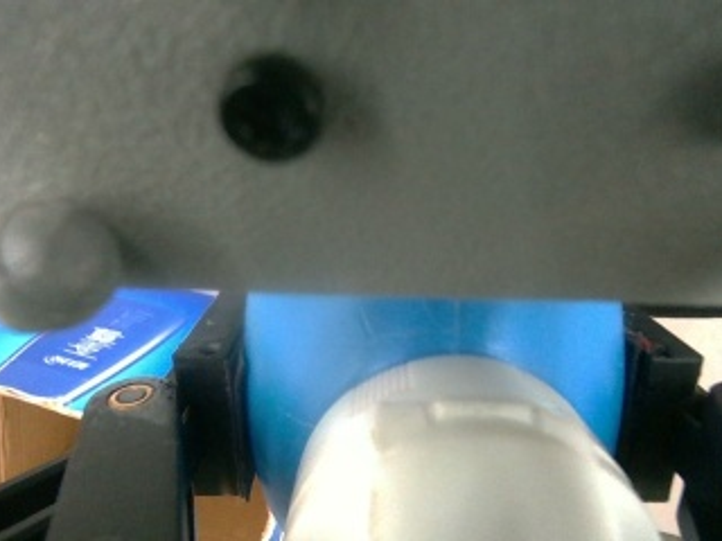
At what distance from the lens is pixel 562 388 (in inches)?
2.67

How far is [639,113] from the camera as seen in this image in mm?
37

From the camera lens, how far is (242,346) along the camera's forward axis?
0.079 m

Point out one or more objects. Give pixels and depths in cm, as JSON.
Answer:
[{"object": "grey plate", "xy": [368, 136], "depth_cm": 3.9}, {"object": "pale grey cap", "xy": [459, 451], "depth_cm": 5.1}]

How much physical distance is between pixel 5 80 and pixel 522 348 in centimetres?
6.2

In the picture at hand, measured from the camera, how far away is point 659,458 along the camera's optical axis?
0.076 m

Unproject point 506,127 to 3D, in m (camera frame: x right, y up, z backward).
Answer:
(0.011, 0.011, -0.038)

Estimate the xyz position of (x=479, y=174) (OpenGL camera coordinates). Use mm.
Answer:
(10, 8, -41)

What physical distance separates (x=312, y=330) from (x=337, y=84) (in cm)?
4.0

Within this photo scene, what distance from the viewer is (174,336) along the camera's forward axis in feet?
0.992

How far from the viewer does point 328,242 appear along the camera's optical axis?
0.045 metres

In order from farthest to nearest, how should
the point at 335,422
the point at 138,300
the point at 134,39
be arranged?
the point at 138,300
the point at 335,422
the point at 134,39

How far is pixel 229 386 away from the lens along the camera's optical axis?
0.242 ft

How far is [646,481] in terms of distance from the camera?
7.7cm

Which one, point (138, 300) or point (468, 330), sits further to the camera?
point (138, 300)

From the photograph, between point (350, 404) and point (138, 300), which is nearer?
point (350, 404)

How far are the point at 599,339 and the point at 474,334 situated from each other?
0.020 m
